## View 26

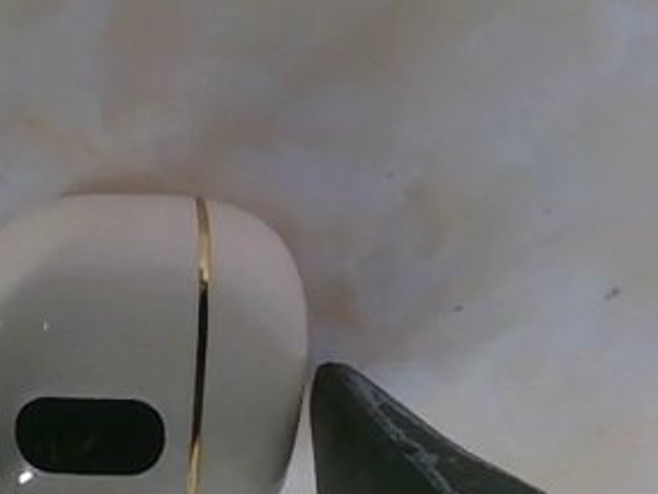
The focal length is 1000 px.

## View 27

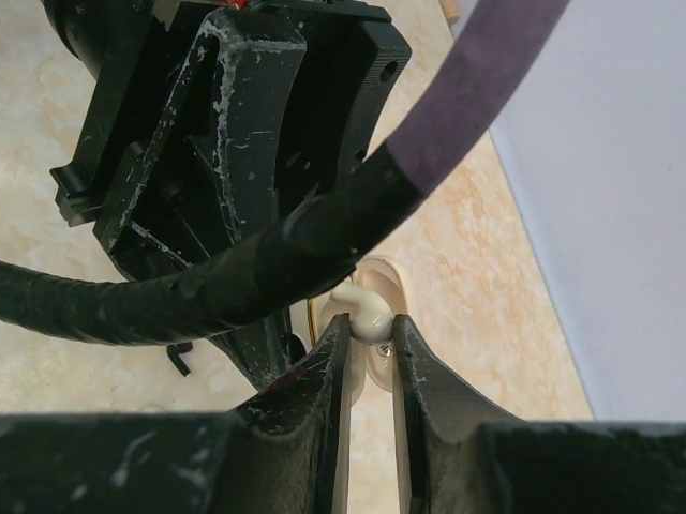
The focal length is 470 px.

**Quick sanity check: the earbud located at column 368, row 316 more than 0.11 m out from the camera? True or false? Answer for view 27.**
True.

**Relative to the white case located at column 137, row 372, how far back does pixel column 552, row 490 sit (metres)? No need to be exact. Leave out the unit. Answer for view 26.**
0.05

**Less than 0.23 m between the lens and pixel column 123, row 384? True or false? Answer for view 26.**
True.

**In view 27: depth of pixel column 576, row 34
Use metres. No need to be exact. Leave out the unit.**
0.55

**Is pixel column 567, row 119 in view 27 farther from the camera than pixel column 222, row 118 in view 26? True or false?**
True.

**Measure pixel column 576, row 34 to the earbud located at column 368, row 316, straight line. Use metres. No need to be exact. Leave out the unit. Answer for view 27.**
0.58

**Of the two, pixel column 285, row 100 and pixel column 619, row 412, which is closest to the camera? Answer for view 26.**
pixel column 285, row 100

